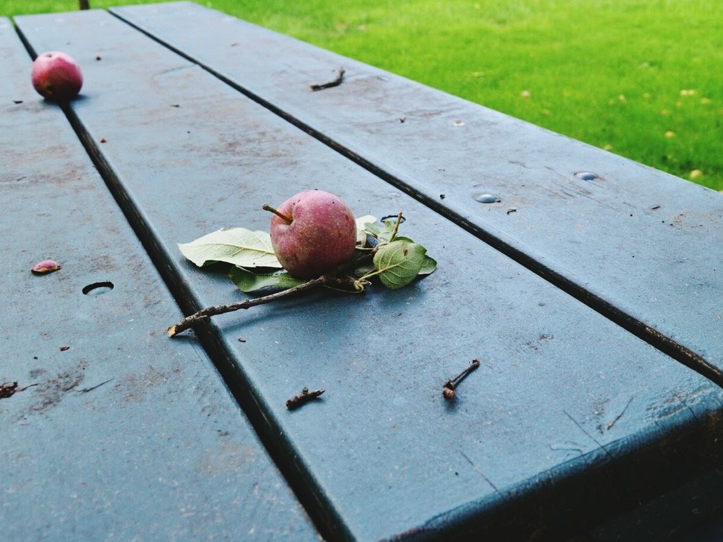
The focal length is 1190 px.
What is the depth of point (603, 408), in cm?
69.8
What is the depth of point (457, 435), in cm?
67.7
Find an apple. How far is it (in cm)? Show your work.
Position in the image: (311, 233)
Edges: (279, 261), (345, 205)
Size in pixels = sqrt((345 - 279)**2 + (261 - 205)**2) = 87 px
True size ~ 6.0 cm
Distance = focal length * true size / size in pixels = 1190 * 6.0 / 87 = 82.1 cm
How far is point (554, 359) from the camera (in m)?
0.741
